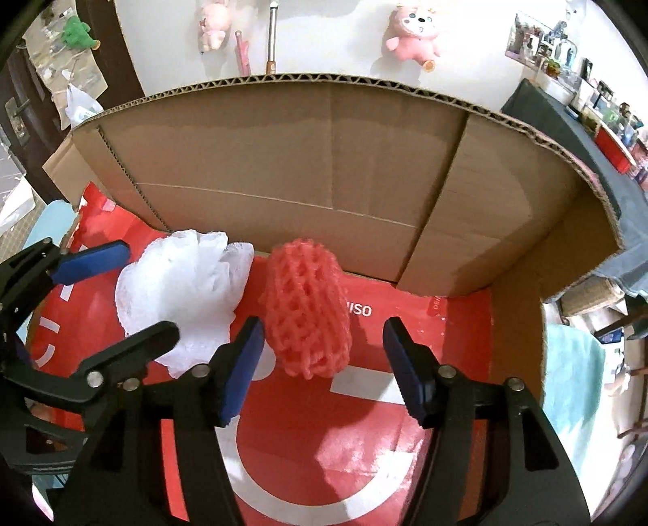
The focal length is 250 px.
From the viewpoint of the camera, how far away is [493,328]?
0.131 metres

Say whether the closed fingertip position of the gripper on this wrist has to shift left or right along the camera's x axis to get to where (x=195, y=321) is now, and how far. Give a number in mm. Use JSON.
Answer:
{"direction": "left", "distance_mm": 69}

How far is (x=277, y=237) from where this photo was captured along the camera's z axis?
0.168 metres

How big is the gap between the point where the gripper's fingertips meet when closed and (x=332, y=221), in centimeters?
5.7

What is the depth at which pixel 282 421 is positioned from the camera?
0.450 ft

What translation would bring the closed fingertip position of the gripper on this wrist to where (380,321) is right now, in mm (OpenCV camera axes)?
(40, 8, 40)

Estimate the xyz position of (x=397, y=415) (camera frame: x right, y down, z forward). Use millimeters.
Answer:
(50, 105, 137)

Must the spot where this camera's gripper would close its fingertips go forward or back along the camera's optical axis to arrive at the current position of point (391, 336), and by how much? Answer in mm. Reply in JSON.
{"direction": "back", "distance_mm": 24}

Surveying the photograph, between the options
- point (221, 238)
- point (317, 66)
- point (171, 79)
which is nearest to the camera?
point (221, 238)

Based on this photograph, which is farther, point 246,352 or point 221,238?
point 221,238

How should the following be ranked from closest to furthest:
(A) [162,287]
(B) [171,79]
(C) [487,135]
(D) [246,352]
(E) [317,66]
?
1. (C) [487,135]
2. (D) [246,352]
3. (A) [162,287]
4. (E) [317,66]
5. (B) [171,79]

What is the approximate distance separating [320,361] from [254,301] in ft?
0.283

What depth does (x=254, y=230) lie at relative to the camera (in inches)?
6.58

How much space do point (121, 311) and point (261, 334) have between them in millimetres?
93

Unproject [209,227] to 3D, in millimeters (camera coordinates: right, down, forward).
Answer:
(-88, -24, 181)

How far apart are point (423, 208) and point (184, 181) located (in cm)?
14.1

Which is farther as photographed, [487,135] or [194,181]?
[194,181]

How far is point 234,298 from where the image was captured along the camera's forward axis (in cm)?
13.3

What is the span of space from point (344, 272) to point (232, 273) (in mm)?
85

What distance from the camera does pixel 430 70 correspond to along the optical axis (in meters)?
0.610

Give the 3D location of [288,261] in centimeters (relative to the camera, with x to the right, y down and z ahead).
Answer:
(-1.9, 0.2, 14.0)

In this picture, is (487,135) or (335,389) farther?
(335,389)

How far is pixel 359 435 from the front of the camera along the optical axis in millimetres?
132

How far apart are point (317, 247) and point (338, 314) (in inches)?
1.75

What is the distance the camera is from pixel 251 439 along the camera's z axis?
0.424 ft

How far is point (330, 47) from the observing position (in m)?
0.683

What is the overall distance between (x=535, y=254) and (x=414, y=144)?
3.61 inches
